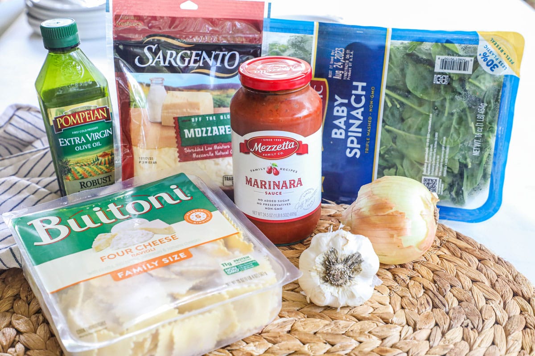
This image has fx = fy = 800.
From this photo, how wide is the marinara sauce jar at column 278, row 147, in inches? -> 3.3 in
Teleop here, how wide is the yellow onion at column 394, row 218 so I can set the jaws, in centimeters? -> 8.5 cm
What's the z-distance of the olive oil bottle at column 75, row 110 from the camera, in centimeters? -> 83.2 cm
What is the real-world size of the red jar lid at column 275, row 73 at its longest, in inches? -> 2.6 in
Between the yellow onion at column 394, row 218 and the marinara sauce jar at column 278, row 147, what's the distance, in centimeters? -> 13.2 cm
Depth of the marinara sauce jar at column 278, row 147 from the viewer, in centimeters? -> 75.7 cm
